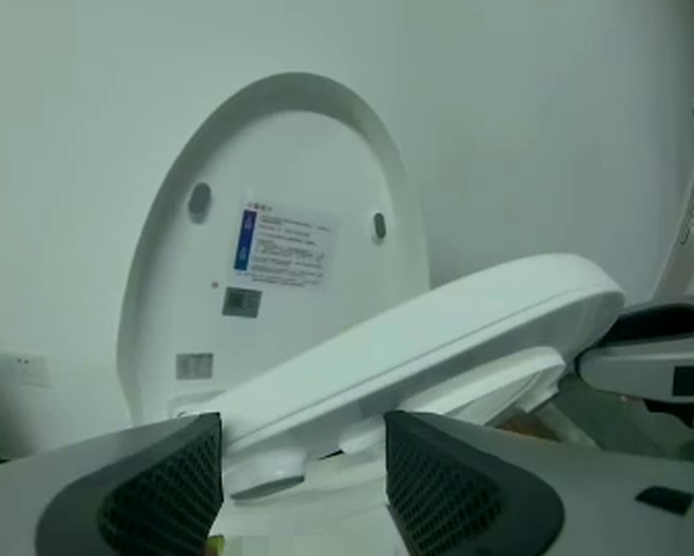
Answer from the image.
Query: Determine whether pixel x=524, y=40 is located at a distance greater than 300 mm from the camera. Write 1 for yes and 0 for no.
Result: 1
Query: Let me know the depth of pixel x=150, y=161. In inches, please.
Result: Close to 15 in.
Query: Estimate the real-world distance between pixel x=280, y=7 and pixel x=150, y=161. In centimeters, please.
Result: Roughly 30 cm in a straight line.
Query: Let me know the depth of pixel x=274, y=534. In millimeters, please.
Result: 353 mm, roughly.
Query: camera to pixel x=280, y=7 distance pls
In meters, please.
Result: It's roughly 0.35 m from the lens.
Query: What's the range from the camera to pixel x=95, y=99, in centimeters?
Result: 30 cm from the camera.
